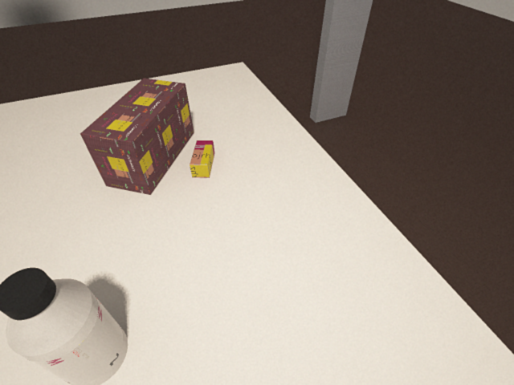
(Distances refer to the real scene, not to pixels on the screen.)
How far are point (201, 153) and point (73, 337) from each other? 0.29 meters
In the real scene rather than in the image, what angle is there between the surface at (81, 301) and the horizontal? 59 deg
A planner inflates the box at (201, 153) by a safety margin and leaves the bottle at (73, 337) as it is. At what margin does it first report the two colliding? 0.22 meters
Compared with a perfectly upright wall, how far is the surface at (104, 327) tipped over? 0 deg
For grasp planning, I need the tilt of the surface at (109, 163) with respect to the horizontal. 90 deg
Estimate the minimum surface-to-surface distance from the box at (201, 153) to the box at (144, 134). 0.03 meters
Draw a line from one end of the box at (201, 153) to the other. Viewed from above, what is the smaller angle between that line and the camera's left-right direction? 88 deg
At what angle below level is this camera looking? 46 deg
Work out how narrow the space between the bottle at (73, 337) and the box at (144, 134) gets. 0.18 meters
